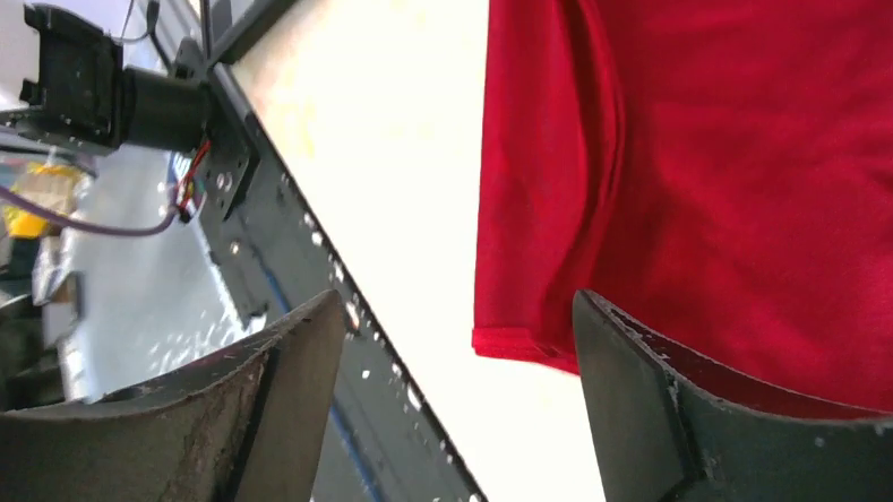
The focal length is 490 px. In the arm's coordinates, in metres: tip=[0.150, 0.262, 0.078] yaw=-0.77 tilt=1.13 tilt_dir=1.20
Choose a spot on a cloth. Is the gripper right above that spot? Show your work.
Cloth: pixel (715, 176)
Spot straight below the gripper: (536, 299)
Error right in the picture ≈ 0.061 m
Error up in the picture ≈ 0.042 m
Picture right, in the arm's axes = (cos(yaw), sin(yaw)) = (cos(-0.77), sin(-0.77)) = (0.718, -0.696)
Picture up, in the arm's axes = (-sin(yaw), cos(yaw)) = (0.696, 0.718)
Move = error right × picture right + error up × picture up = 0.061 × (0.718, -0.696) + 0.042 × (0.696, 0.718) = (0.073, -0.012) m
New position = tip + move = (0.150, 0.262) + (0.073, -0.012) = (0.223, 0.250) m
Length of the move = √(0.073² + (-0.012)²) = 0.074 m
Lined up (within 0.02 m)? 0.074 ≥ 0.02, so no
